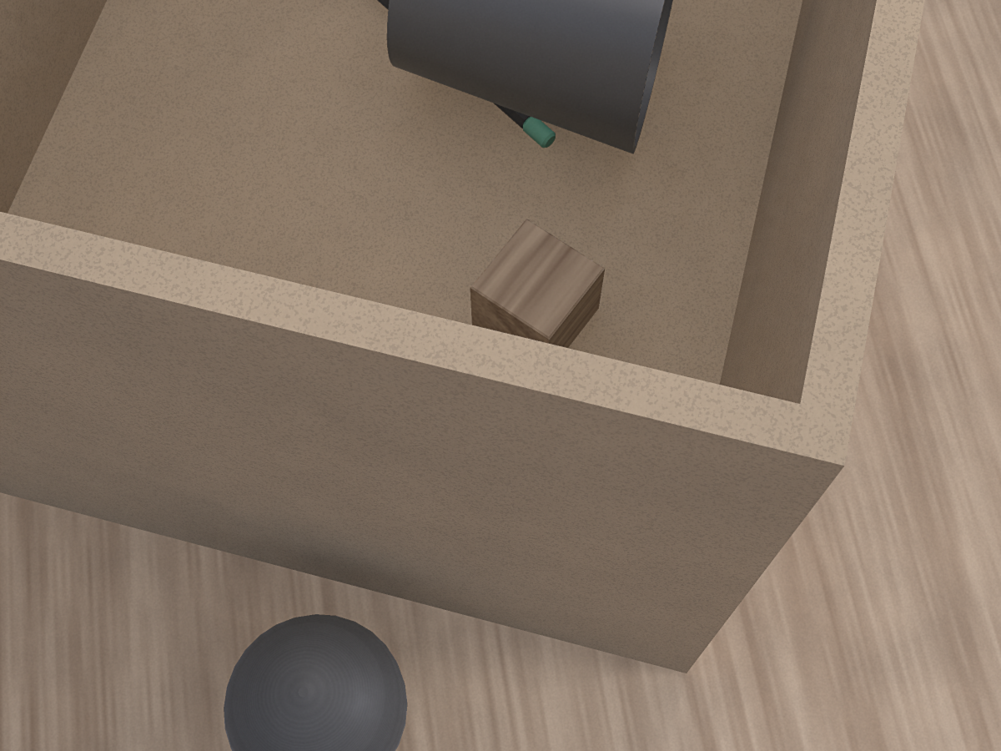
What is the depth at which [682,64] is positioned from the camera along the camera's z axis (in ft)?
1.74

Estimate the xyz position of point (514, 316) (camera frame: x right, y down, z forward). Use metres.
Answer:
(0.005, -0.020, 0.449)

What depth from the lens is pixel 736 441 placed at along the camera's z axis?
238mm

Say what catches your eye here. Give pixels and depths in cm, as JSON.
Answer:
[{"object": "ball", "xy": [315, 690], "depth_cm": 38.1}]

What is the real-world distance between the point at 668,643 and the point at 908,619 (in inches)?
3.80

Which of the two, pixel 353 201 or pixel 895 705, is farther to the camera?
pixel 353 201

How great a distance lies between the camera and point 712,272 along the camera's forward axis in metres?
0.49

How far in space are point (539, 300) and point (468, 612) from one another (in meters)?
0.11

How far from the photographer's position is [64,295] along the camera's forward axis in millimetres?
261

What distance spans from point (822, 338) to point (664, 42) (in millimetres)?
316

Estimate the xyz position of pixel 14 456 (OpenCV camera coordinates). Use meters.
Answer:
(-0.151, 0.025, 0.404)

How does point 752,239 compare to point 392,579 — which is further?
point 752,239

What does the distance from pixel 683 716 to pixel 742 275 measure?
0.543ft

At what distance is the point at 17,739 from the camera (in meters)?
0.43

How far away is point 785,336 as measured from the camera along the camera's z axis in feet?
0.96

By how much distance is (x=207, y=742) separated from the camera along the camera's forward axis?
0.43 meters

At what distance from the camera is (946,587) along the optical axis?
44.9 cm
